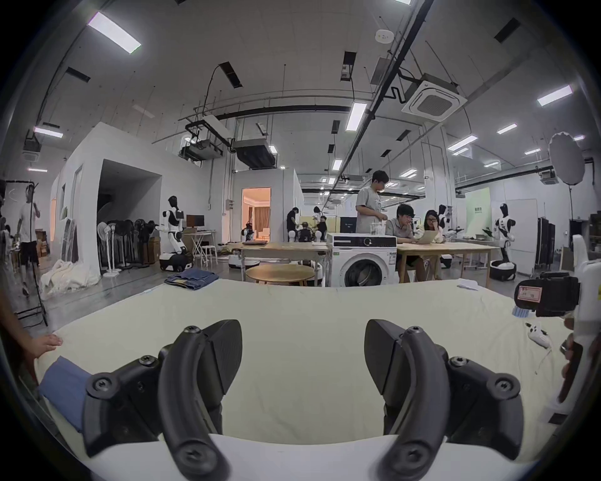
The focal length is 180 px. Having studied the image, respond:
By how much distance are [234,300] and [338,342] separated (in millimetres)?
501

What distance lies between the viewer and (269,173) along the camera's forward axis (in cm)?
630.4

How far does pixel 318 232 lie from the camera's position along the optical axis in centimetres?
296.8

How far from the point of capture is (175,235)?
3.09 meters

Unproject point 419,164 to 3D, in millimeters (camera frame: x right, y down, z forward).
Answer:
(5070, -3271, 6052)

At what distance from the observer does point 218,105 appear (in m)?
3.98

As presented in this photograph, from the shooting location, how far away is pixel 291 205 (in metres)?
6.37

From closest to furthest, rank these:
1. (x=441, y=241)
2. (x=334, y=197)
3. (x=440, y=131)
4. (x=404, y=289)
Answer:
(x=404, y=289) < (x=441, y=241) < (x=440, y=131) < (x=334, y=197)

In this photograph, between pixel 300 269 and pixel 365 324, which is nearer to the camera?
pixel 365 324

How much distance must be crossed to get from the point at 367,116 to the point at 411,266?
12.201 ft

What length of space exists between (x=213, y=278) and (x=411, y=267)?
2270mm

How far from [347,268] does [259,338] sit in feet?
3.67

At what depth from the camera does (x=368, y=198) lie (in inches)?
84.59

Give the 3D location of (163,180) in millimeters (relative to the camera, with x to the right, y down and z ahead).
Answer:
(-3741, -1655, 3733)

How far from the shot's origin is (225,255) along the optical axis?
15.985 feet

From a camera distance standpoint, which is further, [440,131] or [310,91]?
[440,131]

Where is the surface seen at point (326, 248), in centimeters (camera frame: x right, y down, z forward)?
(21.8, 6.5, 153.1)

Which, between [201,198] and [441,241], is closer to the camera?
[441,241]

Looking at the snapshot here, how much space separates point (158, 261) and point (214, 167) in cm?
375.6

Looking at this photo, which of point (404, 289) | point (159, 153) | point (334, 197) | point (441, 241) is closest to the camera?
point (404, 289)

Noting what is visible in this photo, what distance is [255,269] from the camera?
75.52 inches

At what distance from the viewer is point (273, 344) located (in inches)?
17.70

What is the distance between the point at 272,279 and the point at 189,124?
471.1 cm
